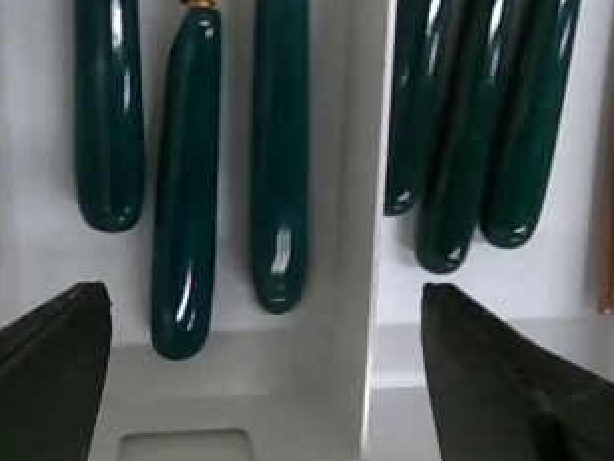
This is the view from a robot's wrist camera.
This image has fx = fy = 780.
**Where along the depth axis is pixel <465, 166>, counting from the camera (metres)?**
0.187 metres, roughly.

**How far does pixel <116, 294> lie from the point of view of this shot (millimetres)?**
189 millimetres from the camera.

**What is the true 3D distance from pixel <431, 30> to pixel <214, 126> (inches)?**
About 2.1 inches, straight-line.

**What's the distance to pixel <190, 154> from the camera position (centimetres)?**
About 17.3 centimetres.

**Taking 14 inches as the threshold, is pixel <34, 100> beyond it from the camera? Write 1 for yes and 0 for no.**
0

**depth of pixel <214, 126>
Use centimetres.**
The camera is 17.4 centimetres from pixel <214, 126>.

